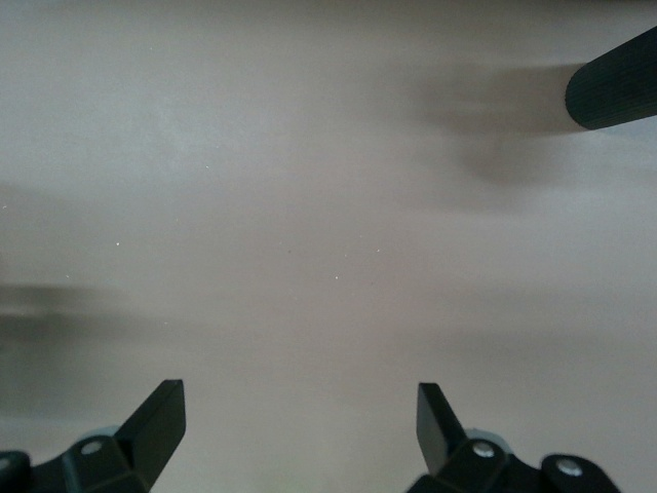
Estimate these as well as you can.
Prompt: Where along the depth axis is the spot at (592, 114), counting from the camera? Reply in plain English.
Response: From where the picture was taken, the spot at (592, 114) is about 51.2 cm away.

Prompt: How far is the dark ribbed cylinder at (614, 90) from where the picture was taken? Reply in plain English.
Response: The dark ribbed cylinder at (614, 90) is at a depth of 44.2 cm.

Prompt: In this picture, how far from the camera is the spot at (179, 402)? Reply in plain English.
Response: Judging by eye, the spot at (179, 402) is 14.4 cm from the camera.

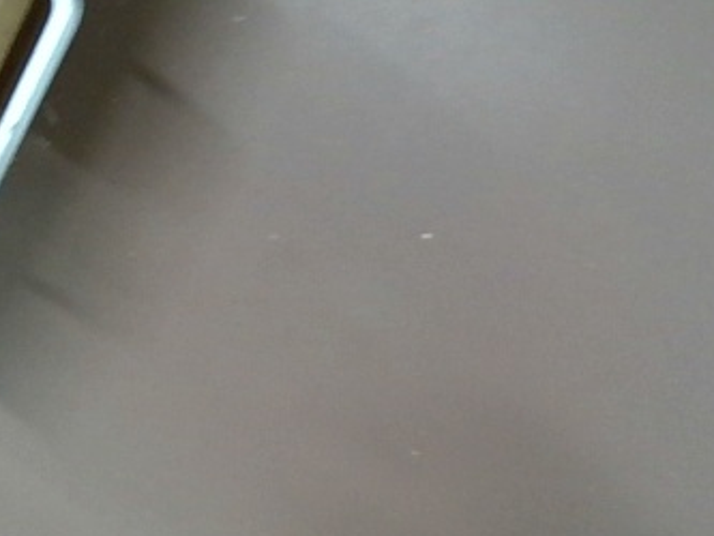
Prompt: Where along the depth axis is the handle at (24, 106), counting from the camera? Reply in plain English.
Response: From where the picture was taken, the handle at (24, 106) is about 42.7 cm away.

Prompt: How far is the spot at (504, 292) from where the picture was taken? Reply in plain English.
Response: The spot at (504, 292) is at a depth of 53.9 cm.

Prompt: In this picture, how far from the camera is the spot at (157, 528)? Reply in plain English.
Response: Judging by eye, the spot at (157, 528) is 60.1 cm from the camera.

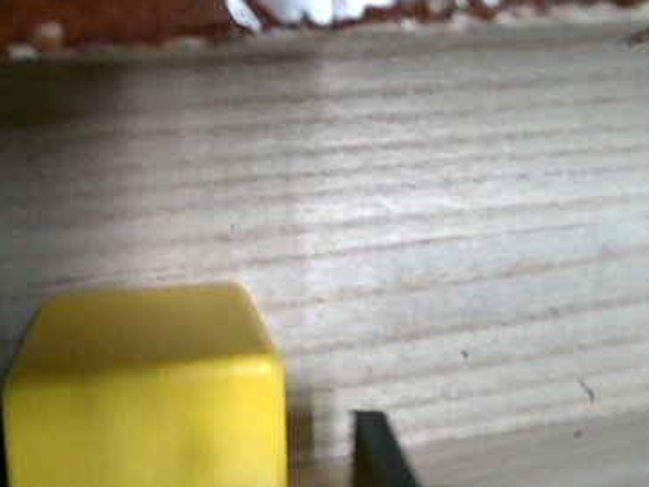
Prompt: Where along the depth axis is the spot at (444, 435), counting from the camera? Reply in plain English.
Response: From where the picture was taken, the spot at (444, 435) is about 19.4 cm away.

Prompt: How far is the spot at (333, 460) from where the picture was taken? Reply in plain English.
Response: The spot at (333, 460) is at a depth of 18.6 cm.

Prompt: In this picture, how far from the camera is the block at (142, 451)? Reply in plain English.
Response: Judging by eye, the block at (142, 451) is 12.3 cm from the camera.

